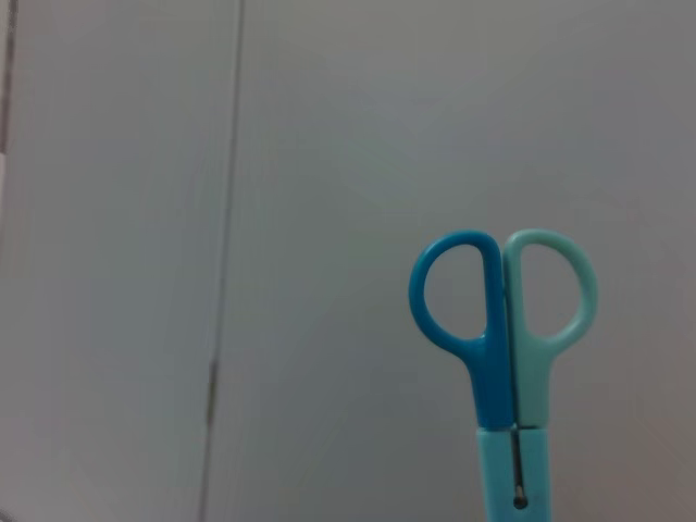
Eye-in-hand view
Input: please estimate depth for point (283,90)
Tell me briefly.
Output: Maybe 0.465 m.
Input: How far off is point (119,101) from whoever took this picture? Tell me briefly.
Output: About 0.600 m from the camera.
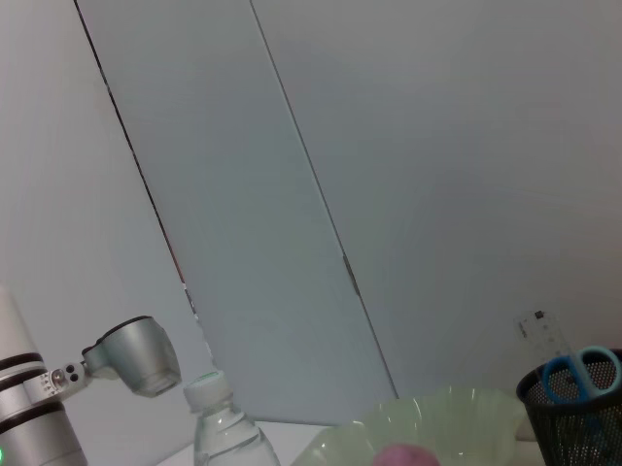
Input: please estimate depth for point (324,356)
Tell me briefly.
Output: Maybe 0.746 m.
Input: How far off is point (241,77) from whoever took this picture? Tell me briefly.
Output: About 0.696 m from the camera.
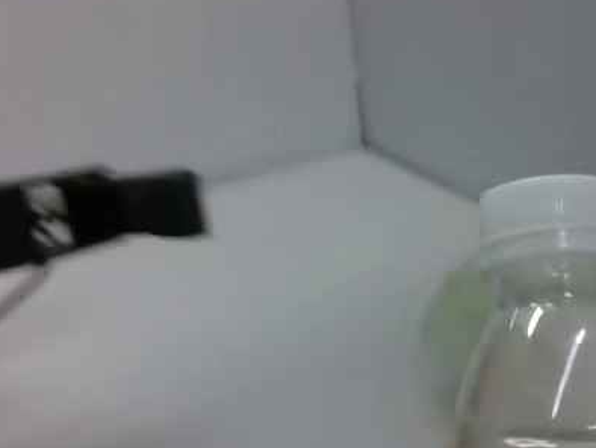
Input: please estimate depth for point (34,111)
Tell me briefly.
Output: Maybe 0.866 m.
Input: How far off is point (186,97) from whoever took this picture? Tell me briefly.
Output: About 0.914 m from the camera.
